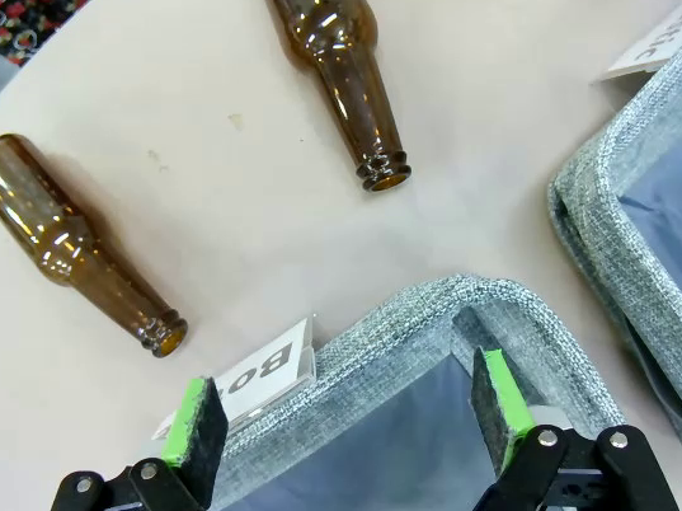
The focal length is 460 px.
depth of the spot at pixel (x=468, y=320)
212 mm
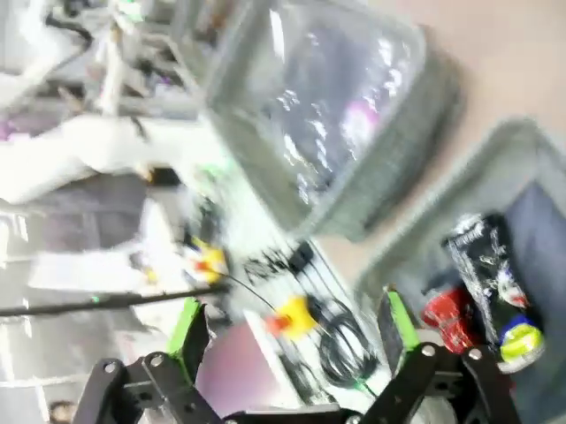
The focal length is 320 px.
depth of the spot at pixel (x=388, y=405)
72 mm
